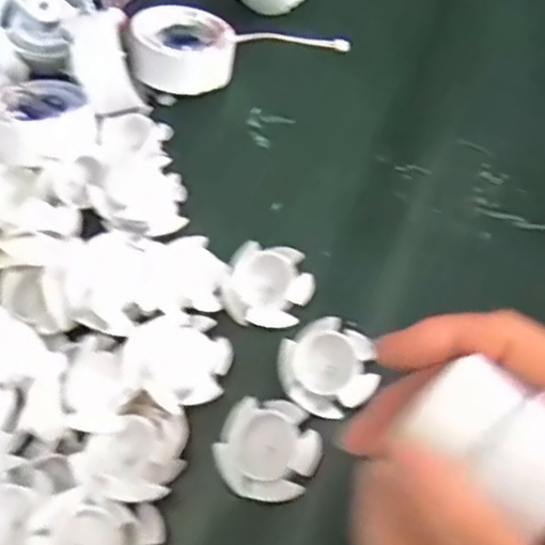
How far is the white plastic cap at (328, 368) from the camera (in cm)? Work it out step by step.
Endpoints: (278, 375), (380, 376)
Real size: about 4.5 cm
Apparent size = sqrt((380 - 278)^2 + (376 - 375)^2) = 102 px
Focal length: about 740 px
Depth = focal length * real size / apparent size = 740 * 4.5 / 102 = 32.6 cm
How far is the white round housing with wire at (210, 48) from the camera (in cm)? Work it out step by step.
Endpoints: (140, 10), (344, 52)
Real size: about 11.3 cm
Apparent size = sqrt((344 - 140)^2 + (52 - 10)^2) = 208 px
Depth = focal length * real size / apparent size = 740 * 11.3 / 208 = 40.2 cm
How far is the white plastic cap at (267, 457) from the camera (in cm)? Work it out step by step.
Endpoints: (211, 450), (323, 450)
Real size: about 4.7 cm
Apparent size = 323 - 211 = 112 px
Depth = focal length * real size / apparent size = 740 * 4.7 / 112 = 31.1 cm
